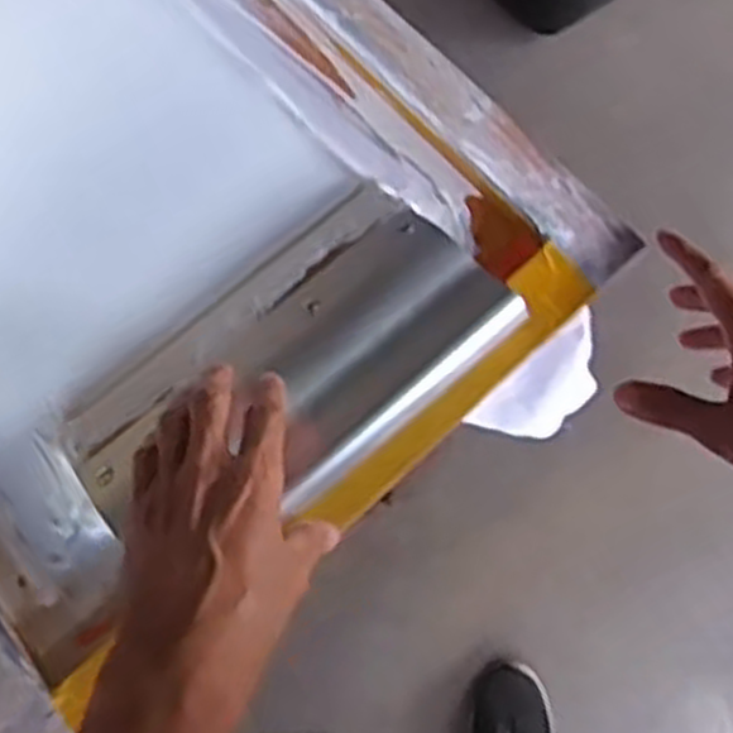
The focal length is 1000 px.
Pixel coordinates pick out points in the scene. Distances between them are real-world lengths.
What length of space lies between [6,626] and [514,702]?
3.267 ft

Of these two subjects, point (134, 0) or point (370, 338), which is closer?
point (370, 338)

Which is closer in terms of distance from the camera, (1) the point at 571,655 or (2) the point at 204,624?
(2) the point at 204,624

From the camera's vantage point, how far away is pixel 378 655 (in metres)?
1.44

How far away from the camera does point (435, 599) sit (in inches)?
57.97

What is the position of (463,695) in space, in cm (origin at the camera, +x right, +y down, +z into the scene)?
(12.7, 44.0, 143.8)

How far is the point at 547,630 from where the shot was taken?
4.837 feet

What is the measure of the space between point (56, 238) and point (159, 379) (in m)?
0.13

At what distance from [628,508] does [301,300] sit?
1.02 metres

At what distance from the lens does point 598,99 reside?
177.2 centimetres

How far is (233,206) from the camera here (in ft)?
2.10

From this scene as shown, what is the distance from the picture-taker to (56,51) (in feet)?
2.19

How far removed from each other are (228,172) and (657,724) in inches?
44.28

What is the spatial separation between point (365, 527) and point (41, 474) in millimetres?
915

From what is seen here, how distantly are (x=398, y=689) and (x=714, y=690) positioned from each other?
16.97 inches

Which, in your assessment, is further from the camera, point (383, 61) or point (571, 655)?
point (571, 655)

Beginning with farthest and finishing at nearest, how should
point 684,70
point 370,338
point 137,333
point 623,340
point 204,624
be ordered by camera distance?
point 684,70 > point 623,340 > point 137,333 > point 370,338 > point 204,624

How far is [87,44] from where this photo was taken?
2.192 feet

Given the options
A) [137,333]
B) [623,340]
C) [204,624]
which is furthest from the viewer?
[623,340]

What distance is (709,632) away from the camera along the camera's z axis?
4.858 feet

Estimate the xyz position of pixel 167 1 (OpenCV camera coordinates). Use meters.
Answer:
(-0.139, -0.255, 0.666)

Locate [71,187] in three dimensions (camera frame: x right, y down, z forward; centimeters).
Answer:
(-19.7, -12.0, 64.7)

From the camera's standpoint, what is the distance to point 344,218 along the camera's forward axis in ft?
2.05
